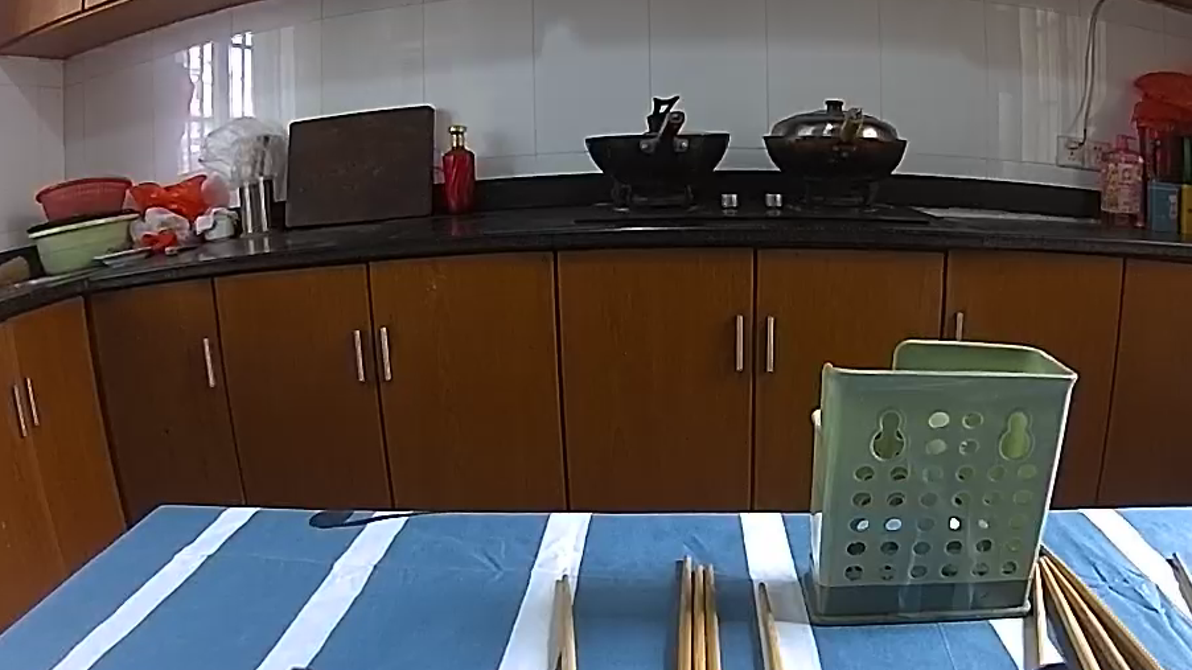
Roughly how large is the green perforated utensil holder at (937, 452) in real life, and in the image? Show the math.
Real size ≈ 15.1 cm
Opposite edges: (930, 620), (950, 342)
Size in pixels = √((950 - 930)² + (620 - 342)²) = 279 px
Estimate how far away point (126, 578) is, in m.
0.44
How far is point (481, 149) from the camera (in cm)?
190.4
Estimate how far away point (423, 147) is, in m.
1.84
